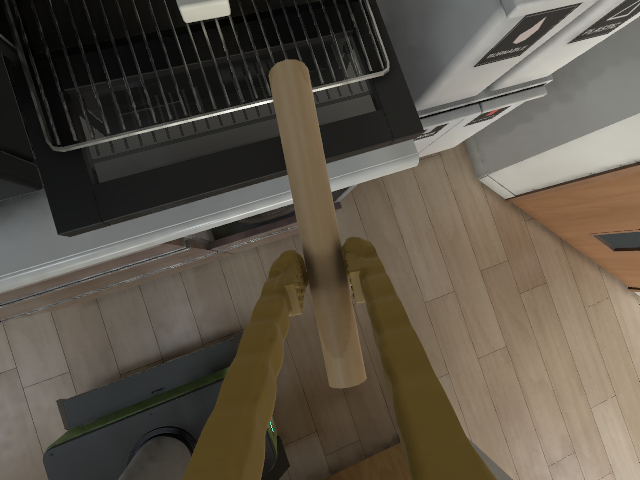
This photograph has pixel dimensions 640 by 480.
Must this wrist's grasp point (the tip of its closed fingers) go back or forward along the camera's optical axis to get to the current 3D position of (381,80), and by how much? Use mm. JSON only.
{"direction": "forward", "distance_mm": 101}

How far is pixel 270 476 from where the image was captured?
959 mm

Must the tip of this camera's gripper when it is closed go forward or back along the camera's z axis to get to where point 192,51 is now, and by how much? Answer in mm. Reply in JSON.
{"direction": "forward", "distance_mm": 79}

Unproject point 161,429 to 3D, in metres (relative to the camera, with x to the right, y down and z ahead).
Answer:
(-0.459, 0.549, 0.832)

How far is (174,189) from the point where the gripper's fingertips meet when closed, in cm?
15.0

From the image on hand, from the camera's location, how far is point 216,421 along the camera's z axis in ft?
0.24

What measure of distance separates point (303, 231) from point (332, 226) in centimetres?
1.8

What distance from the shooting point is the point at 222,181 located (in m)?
0.24

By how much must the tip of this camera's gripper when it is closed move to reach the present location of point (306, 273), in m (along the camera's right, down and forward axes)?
(-0.011, 0.005, -0.002)

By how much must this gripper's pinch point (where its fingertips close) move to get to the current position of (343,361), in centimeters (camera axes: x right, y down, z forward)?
(1.0, 5.1, -1.7)

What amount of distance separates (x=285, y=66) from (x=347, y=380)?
0.19m

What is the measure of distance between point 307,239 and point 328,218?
0.058 ft

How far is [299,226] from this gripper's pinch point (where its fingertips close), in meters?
0.03

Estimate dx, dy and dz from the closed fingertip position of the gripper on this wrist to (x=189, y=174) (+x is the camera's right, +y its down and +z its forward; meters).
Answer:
(-0.112, -0.070, 0.068)

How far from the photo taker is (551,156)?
99.8 centimetres

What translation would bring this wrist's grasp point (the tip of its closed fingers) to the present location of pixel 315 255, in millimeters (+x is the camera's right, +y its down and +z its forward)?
(-5, -6, -7)

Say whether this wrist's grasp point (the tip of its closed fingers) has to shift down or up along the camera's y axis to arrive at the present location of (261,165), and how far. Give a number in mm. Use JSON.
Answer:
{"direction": "up", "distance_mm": 80}

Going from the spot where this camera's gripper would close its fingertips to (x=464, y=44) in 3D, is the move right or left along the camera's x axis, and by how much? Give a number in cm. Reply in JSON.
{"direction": "right", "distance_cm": 24.6}

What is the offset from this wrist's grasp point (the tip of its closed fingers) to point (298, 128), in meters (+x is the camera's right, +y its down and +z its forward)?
(-0.016, -0.083, 0.004)

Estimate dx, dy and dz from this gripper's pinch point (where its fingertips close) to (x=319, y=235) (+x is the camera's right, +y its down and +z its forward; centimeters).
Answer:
(-0.3, -1.7, -0.6)
